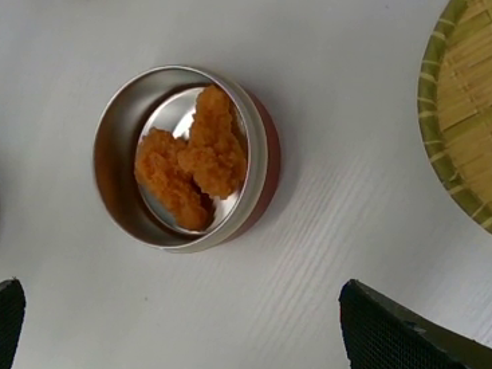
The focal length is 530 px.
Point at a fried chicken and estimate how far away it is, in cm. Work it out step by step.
Location: (160, 175)
Opposite edges: (149, 132), (188, 228)
Apparent size = √((188 − 149)² + (228 − 132)²) = 104 px
Real size ≈ 6.6 cm
Depth = focal length × real size ÷ apparent size = 530 × 6.6 ÷ 104 = 33.6 cm
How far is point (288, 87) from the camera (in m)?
0.34
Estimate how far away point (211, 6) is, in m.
0.36
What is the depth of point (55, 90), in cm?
41.9
